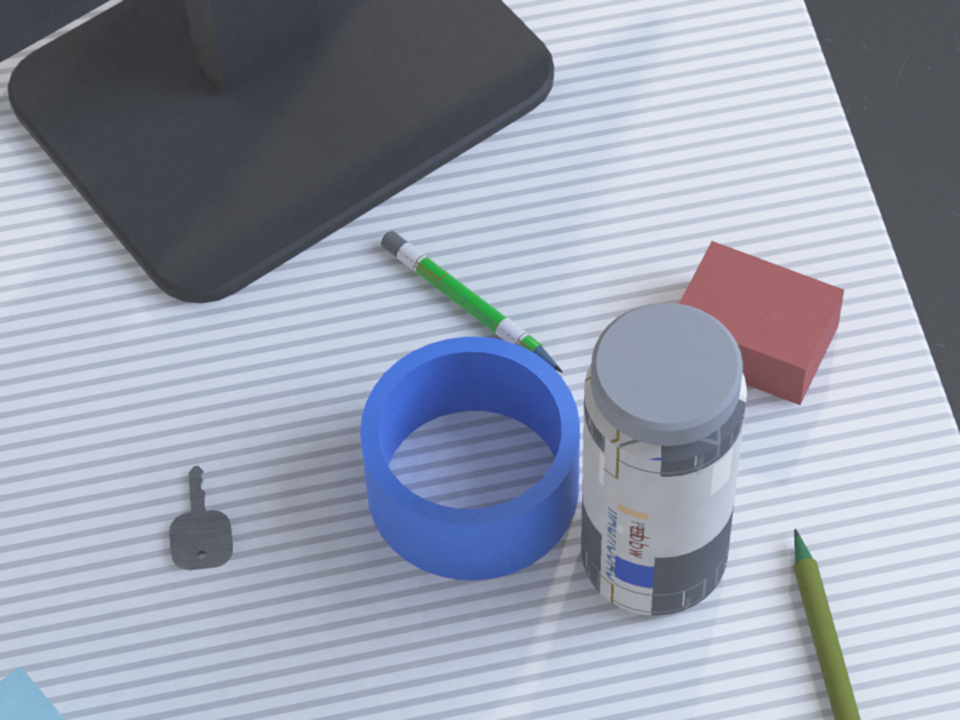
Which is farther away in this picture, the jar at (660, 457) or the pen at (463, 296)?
The pen
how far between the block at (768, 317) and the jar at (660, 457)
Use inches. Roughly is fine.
Approx. 7 in
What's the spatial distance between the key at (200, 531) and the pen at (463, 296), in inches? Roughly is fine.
Approx. 6 in
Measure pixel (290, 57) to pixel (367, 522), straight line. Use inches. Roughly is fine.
Approx. 10 in
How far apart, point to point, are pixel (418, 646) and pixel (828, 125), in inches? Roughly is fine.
Approx. 13 in
